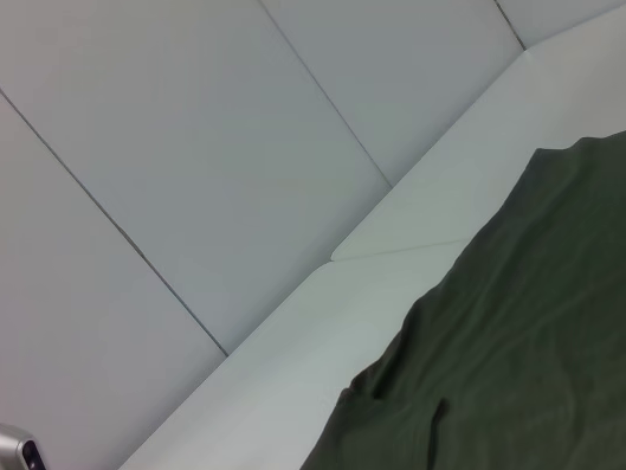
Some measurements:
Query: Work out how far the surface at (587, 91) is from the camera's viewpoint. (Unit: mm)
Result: 920 millimetres
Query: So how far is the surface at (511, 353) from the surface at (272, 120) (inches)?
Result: 24.0 inches
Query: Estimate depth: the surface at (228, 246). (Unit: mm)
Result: 1003 millimetres
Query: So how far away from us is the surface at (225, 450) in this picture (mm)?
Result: 735 millimetres
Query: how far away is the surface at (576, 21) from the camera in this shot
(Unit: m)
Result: 1.172 metres
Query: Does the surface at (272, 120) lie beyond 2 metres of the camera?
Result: no
